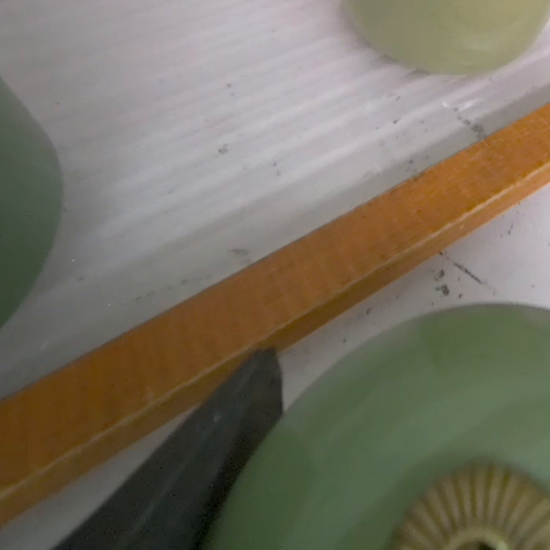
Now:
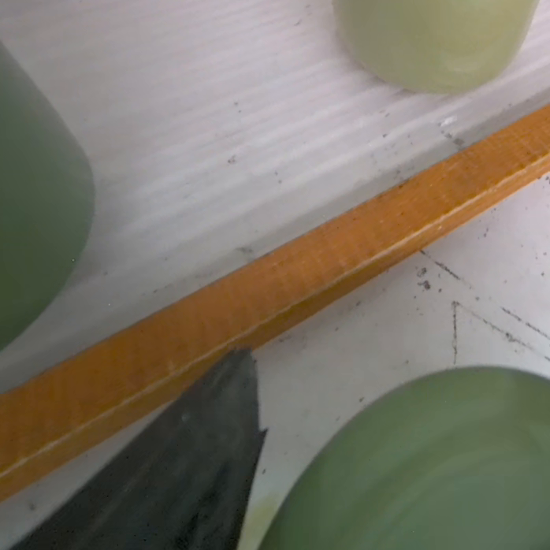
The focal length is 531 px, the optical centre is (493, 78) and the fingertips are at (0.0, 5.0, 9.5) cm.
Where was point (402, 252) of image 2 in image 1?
[418, 255]
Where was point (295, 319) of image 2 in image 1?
[297, 334]
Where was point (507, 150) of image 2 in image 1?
[535, 139]
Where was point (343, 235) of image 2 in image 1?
[351, 235]
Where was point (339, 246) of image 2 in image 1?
[346, 248]
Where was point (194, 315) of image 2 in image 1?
[179, 331]
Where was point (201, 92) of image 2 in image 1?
[188, 73]
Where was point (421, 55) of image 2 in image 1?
[437, 30]
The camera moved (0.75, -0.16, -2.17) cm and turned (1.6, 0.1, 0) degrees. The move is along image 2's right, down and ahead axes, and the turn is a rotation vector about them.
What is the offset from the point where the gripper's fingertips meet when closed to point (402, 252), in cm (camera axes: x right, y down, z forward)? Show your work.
Same point in image 1: (418, 255)
Lens distortion: small
Without the rotation = (418, 255) rotated by (-1.6, -0.1, 0) degrees = (416, 272)
Parallax in y = 272 - 252 = 20 px
Pixels from centre = 272 - 78 = 194 px
Depth = (focal length · move down - pixels from centre · move ahead) / parallax = (531 · (-0.16) - 194 · (-2.17)) / 20 = (-84.96 - (-420.98)) / 20 = 336.02 / 20 = 16.8 cm
Right of the camera ≈ -2.9 cm
Down from the camera ≈ 5.2 cm
From the fingertips = (right, down, depth) - fingertips = (-2.9, 5.2, 16.8) - (0.0, 5.0, 9.5) = (-2.9, 0.2, 7.3) cm
If I closed now, would that point be between the fingertips? no
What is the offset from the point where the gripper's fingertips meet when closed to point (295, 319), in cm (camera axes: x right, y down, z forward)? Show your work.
Same point in image 1: (297, 334)
Lens distortion: small
Without the rotation = (297, 334) rotated by (-1.6, -0.1, 0) degrees = (293, 353)
Parallax in y = 353 - 319 = 34 px
Pixels from centre = 353 - 78 = 275 px
Depth = (focal length · move down - pixels from centre · move ahead) / parallax = (531 · (-0.16) - 275 · (-2.17)) / 34 = (-84.96 - (-596.75)) / 34 = 511.79 / 34 = 15.1 cm
Right of the camera ≈ -5.6 cm
Down from the camera ≈ 6.4 cm
From the fingertips = (right, down, depth) - fingertips = (-5.6, 6.4, 15.1) - (0.0, 5.0, 9.5) = (-5.6, 1.4, 5.6) cm
If I closed now, would that point be between the fingertips? no
